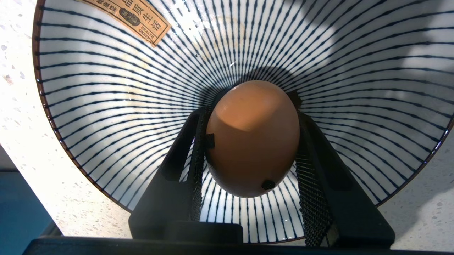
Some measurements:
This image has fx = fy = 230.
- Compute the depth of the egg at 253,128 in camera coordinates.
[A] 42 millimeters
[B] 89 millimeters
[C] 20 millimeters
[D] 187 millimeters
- [B]
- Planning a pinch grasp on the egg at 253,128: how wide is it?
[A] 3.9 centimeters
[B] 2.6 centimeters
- [A]
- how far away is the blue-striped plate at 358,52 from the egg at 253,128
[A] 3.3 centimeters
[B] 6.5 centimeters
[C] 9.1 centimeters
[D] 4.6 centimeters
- [B]
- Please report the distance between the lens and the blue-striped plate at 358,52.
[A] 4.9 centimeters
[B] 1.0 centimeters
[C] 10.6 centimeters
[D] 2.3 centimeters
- [C]
